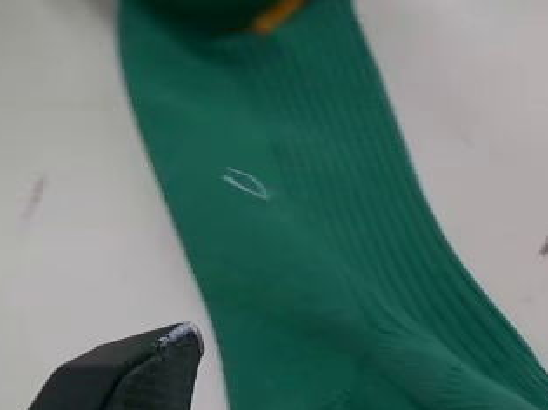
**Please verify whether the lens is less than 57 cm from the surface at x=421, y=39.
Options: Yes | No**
Yes

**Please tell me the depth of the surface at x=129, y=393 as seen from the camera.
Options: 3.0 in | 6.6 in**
3.0 in

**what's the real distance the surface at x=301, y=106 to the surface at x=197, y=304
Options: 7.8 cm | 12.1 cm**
7.8 cm

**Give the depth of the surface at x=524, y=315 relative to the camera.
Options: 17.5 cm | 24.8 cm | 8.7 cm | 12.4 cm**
17.5 cm

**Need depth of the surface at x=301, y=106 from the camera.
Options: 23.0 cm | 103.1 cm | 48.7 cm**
23.0 cm

